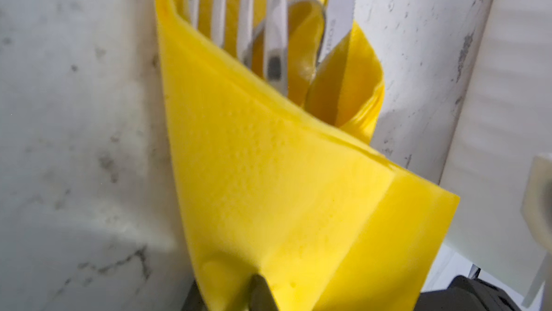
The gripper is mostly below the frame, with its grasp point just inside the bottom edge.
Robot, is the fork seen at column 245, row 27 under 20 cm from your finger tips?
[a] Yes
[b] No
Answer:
a
